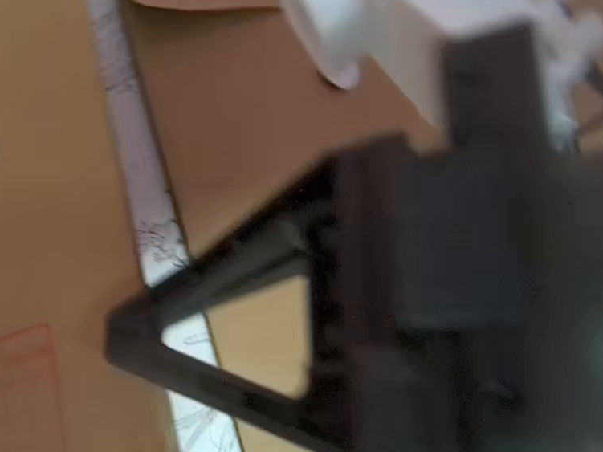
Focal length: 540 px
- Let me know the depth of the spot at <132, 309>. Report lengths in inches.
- 5.9 in.
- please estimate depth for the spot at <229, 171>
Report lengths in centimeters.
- 30.8 cm.
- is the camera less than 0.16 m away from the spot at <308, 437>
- Yes.
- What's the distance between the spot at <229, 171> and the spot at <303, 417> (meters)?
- 0.203 m.
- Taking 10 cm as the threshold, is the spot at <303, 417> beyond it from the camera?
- Yes.
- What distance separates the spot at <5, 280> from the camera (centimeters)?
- 16.4 cm.
